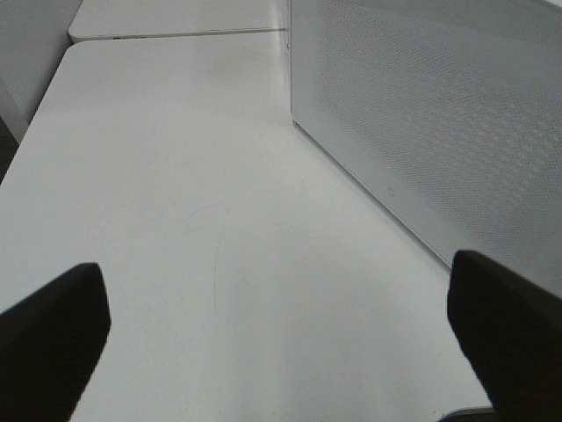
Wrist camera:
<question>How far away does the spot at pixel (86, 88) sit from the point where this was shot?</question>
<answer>The image puts the spot at pixel (86, 88) at a depth of 61.3 centimetres.</answer>
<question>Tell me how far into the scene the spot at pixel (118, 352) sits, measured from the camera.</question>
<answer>From where the picture was taken, the spot at pixel (118, 352) is about 36.5 centimetres away.</answer>
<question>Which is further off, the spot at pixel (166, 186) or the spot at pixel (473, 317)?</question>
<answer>Of the spot at pixel (166, 186) and the spot at pixel (473, 317), the more remote from the camera is the spot at pixel (166, 186).</answer>
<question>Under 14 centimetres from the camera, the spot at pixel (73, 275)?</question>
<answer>Yes</answer>
